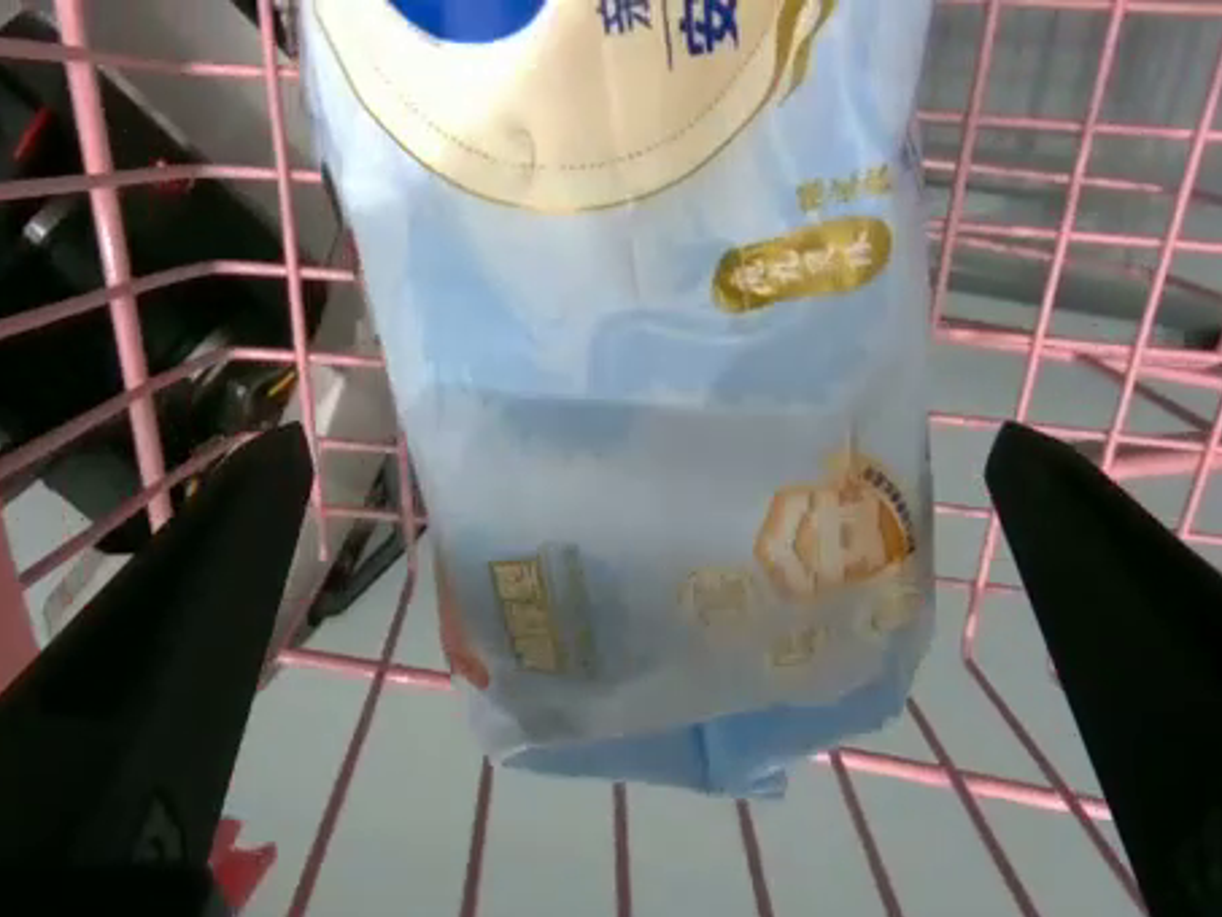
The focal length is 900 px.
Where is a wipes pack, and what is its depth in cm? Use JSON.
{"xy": [635, 462], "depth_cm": 10.9}
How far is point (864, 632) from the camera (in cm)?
12.1
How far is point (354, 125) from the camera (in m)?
0.098
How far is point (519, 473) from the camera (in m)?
0.112
